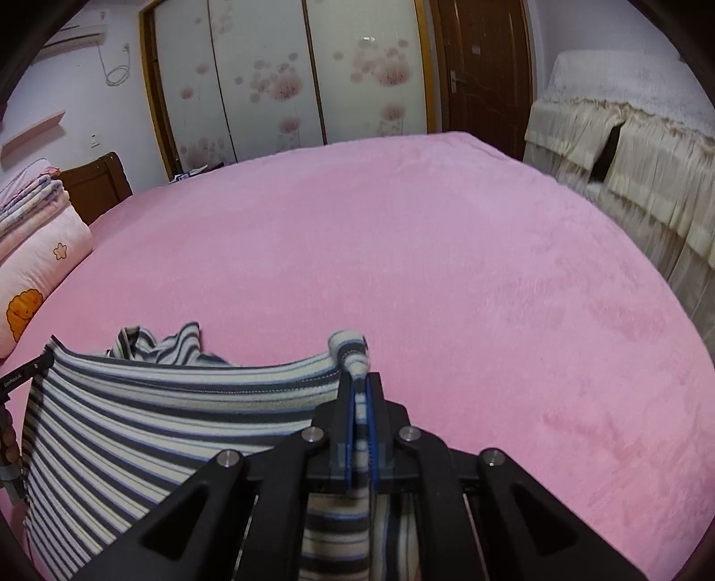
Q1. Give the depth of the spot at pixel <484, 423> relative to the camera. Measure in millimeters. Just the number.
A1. 141

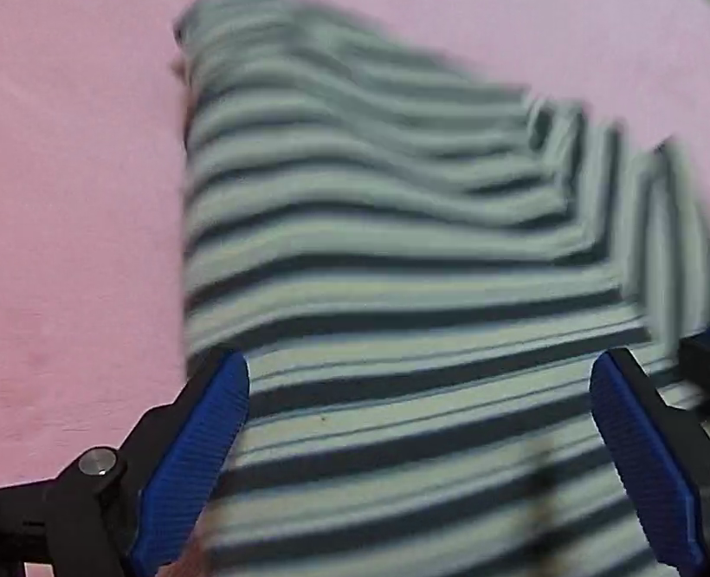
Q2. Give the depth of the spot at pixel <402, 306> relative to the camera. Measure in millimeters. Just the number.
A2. 170

